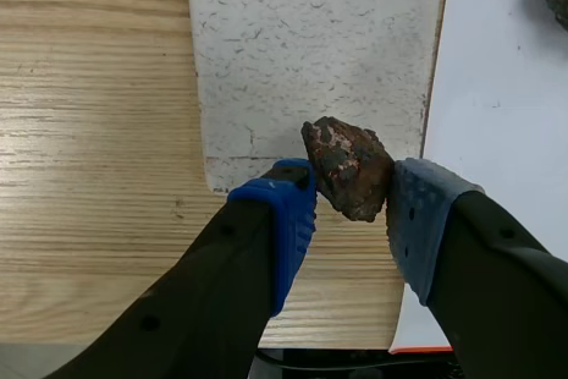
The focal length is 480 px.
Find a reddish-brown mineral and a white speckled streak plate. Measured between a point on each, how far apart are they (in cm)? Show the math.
Reddish-brown mineral: at (346, 166), depth ≈ 12.7 cm
White speckled streak plate: at (307, 17), depth ≈ 11.7 cm
Offset in the image plane ≈ 3.7 cm
Depth offset = 12.7 − 11.7 = 1.0 cm
Total distance = √(offset in the image plane² + depth offset²) = √(3.7² + 1.0²) = 3.8 cm
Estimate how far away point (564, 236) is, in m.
0.16
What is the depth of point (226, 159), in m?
0.13
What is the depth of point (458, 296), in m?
0.11
